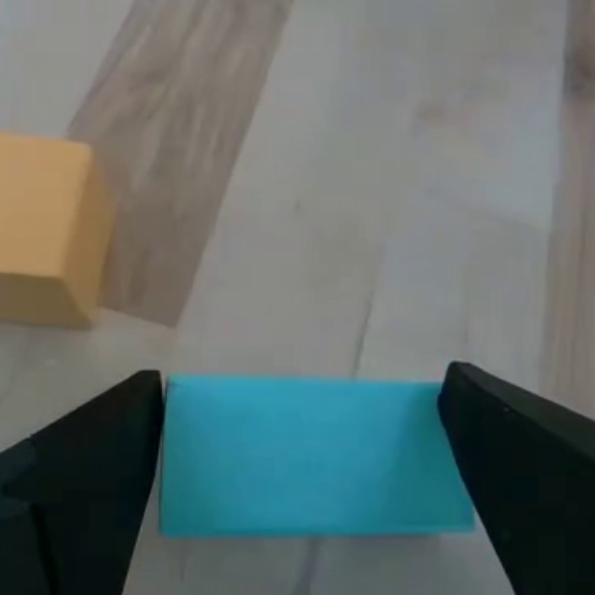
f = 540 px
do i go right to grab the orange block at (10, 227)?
no
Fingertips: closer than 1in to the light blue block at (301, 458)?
yes
